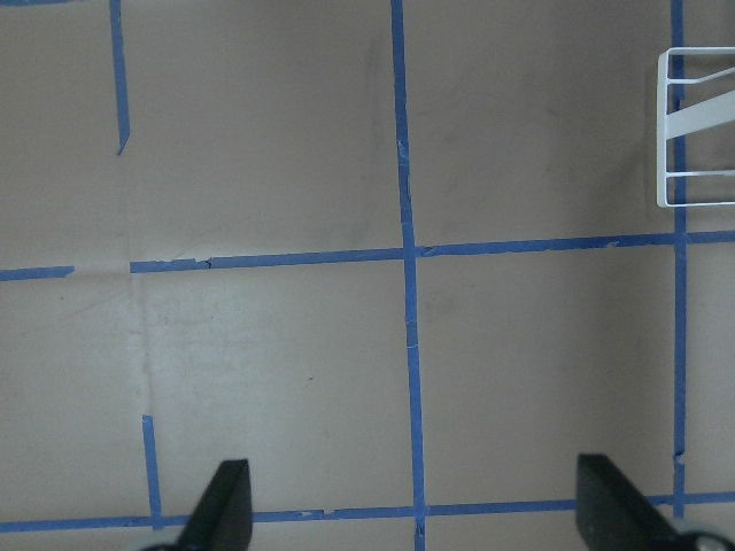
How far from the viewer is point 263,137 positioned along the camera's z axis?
0.47 meters

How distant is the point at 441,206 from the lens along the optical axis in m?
0.47

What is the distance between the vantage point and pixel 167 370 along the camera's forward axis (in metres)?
0.49

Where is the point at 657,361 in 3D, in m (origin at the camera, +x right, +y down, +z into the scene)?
(0.256, 0.080, 0.478)

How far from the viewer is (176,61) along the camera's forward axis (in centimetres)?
46.1

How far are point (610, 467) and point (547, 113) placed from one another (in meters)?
0.39

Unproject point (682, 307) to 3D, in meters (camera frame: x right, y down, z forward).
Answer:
(0.276, 0.031, 0.474)

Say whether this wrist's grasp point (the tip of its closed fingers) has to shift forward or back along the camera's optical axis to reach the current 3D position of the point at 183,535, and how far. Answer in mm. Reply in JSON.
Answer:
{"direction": "back", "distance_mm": 49}

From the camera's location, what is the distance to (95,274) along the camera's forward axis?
479mm

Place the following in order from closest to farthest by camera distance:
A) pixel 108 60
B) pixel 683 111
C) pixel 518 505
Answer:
pixel 683 111, pixel 108 60, pixel 518 505

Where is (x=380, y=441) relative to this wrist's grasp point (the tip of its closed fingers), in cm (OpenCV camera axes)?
(-0.5, 9.6, 32.9)

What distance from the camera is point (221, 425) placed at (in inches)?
19.29

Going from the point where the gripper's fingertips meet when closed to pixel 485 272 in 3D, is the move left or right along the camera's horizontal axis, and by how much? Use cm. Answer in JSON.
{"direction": "right", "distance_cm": 8.8}

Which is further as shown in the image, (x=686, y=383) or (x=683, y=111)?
(x=686, y=383)

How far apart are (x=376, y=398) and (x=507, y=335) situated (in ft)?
0.43

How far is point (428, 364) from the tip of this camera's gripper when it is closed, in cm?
32.6

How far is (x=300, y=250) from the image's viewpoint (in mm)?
475

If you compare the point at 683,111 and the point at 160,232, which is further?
the point at 160,232

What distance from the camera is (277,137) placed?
466 millimetres

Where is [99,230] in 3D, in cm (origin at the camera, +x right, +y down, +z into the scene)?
(-24.6, -3.8, 47.5)

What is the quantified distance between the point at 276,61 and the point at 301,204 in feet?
0.41

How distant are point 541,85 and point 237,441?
419 mm

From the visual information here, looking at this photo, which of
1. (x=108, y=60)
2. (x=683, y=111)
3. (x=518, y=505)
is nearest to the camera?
(x=683, y=111)

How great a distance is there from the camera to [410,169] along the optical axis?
467 mm

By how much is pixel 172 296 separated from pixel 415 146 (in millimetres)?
255
